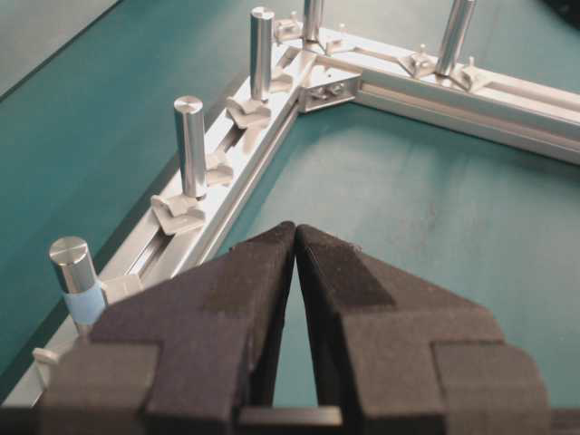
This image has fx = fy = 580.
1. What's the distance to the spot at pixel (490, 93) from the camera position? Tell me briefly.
Maybe 0.345 metres.
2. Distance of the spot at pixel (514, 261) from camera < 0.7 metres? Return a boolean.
True
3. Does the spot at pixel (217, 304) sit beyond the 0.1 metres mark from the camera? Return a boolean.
False
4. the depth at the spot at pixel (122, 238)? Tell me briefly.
Its depth is about 0.286 metres.
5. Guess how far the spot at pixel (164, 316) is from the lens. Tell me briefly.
0.076 metres.
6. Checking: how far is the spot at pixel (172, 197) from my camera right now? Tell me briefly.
About 0.258 metres from the camera.
